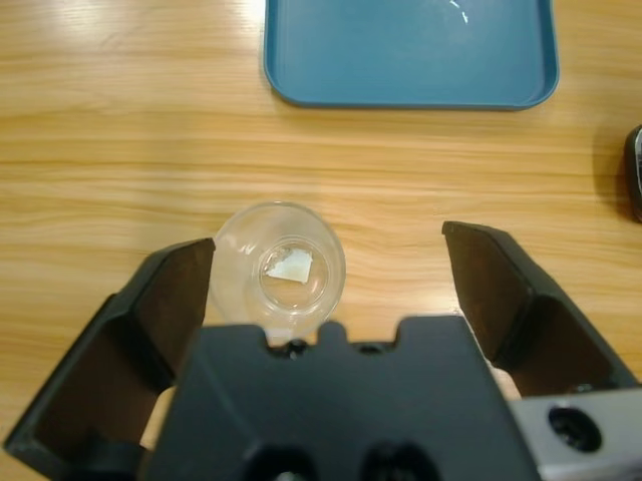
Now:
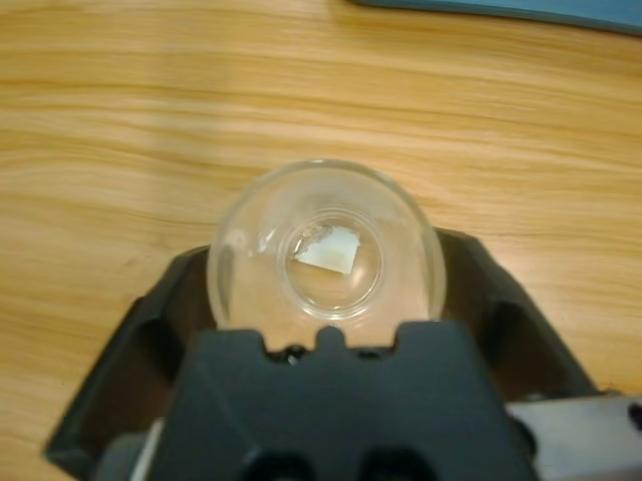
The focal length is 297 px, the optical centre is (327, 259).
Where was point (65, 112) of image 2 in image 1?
[83, 183]
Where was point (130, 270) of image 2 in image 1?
hidden
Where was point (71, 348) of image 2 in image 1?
hidden
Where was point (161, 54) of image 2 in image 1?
[158, 141]
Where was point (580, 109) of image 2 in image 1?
[447, 159]
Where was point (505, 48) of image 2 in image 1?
[392, 126]
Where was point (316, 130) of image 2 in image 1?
[271, 185]
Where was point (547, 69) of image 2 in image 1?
[421, 136]
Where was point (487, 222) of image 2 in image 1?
[396, 239]
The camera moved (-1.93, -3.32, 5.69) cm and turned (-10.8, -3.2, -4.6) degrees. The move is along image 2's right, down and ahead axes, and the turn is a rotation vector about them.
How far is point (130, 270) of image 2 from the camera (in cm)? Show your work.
In image 1: hidden, so can't triangulate
Estimated depth ≈ 18.1 cm
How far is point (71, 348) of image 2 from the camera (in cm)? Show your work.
In image 1: hidden, so can't triangulate
Estimated depth ≈ 18.8 cm
